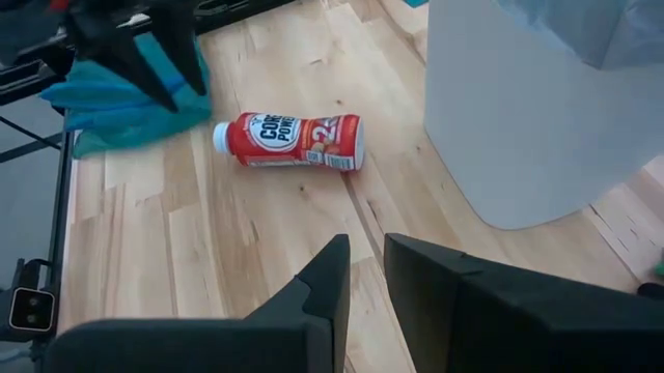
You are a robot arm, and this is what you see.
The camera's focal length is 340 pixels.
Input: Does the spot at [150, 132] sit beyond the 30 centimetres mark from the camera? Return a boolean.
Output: true
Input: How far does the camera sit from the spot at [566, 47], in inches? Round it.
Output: 5 inches.
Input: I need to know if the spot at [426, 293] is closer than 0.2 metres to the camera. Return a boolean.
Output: true
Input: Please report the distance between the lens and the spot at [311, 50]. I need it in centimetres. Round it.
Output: The camera is 53 centimetres from the spot at [311, 50].
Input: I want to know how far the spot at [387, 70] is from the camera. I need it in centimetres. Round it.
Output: Maybe 48 centimetres.
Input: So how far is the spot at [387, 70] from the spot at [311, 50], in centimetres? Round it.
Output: roughly 13 centimetres
